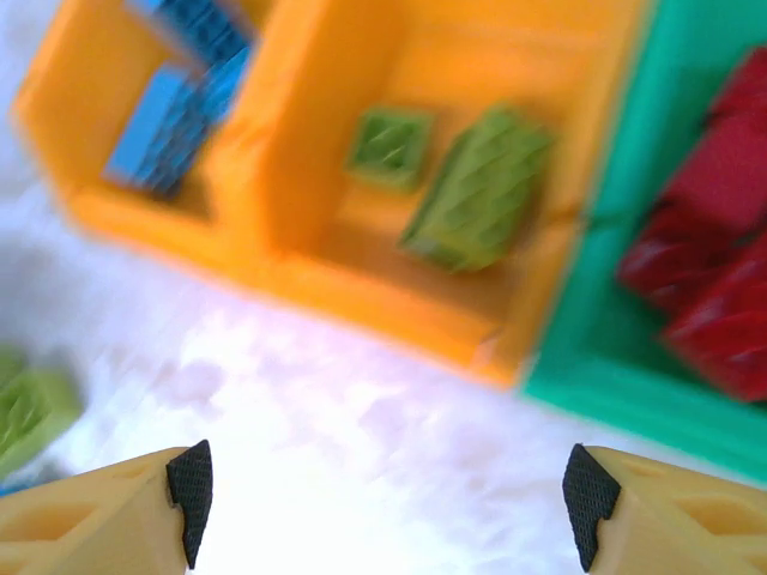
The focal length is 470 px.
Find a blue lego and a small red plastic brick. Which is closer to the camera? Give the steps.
Blue lego: pixel (163, 137), depth ≈ 24.5 cm
Small red plastic brick: pixel (680, 252), depth ≈ 18.1 cm
Compare the depths: 18.1 < 24.5
Closer to the camera: small red plastic brick
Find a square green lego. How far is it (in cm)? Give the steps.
Position in the image: (387, 156)
Endpoints: (380, 185), (398, 108)
Size in the image = √((398 - 380)² + (185 - 108)²) = 79 px
Physical size ≈ 3.6 cm
Depth = focal length · physical size / size in the image = 470 · 3.6 / 79 = 21.4 cm
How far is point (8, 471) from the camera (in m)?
0.253
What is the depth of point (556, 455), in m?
0.201
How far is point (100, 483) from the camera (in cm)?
7.4
